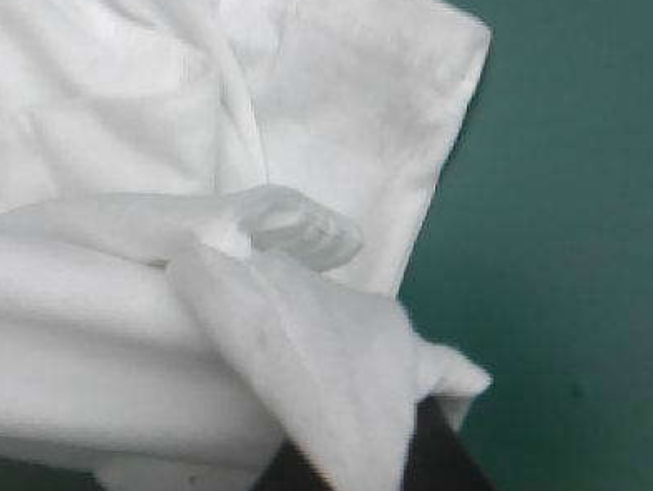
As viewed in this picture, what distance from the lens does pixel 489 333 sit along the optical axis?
239 mm

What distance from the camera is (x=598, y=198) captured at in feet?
0.779

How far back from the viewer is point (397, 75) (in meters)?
0.247

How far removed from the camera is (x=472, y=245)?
24.3 centimetres

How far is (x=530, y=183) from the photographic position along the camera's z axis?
24.2cm

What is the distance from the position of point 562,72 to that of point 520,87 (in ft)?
0.043

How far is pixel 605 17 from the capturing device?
24.3 cm

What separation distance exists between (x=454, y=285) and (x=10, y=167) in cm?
13.4

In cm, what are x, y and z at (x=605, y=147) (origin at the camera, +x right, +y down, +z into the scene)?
(8.2, -2.9, 23.9)

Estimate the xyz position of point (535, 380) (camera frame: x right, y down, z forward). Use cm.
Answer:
(6.0, 3.9, 23.5)

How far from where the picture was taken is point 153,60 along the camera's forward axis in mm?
251

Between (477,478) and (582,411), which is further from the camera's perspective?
(582,411)

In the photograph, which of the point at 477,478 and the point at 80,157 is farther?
the point at 80,157

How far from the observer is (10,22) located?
25.8 cm

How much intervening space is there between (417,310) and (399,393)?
0.134m

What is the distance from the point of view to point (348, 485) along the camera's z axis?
91 mm

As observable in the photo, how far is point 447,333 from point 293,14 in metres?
0.109

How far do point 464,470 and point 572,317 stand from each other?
0.496 ft

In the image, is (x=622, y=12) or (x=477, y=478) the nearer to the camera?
(x=477, y=478)

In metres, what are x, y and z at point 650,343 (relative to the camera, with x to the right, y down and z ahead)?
(0.092, 0.028, 0.230)

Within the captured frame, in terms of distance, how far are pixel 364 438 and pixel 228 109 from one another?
0.554 ft
